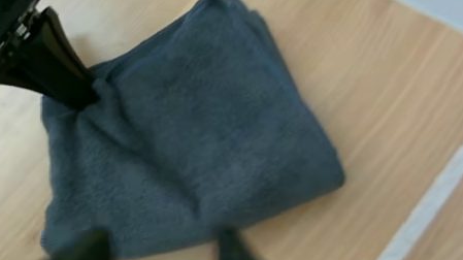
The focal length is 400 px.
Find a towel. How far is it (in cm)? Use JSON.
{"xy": [200, 138], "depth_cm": 29.3}
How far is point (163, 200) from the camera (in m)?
0.28
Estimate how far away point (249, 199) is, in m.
0.27
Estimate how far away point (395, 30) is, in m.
0.31
